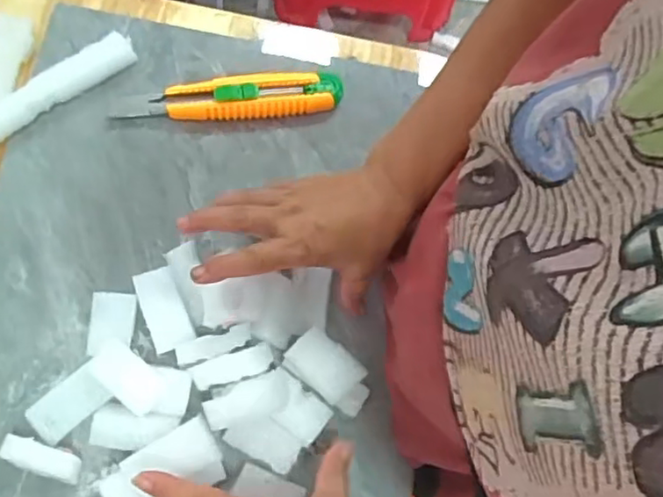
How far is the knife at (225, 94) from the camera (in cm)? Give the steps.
Opposite edges: (118, 106), (343, 94)
True size parallel to the image plane ≈ 18.1 cm
Size in the image = √((343 - 118)² + (106 - 94)²) = 225 px
Focal length ≈ 620 px
Depth = focal length × true size / size in the image = 620 × 18.1 / 225 = 49.9 cm
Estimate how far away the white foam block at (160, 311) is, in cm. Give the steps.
Opposite edges: (147, 272), (176, 350)
True size parallel to the image plane ≈ 6.0 cm
Size in the image = √((176 - 147)² + (350 - 272)²) = 83 px
Depth = focal length × true size / size in the image = 620 × 6.0 / 83 = 44.8 cm
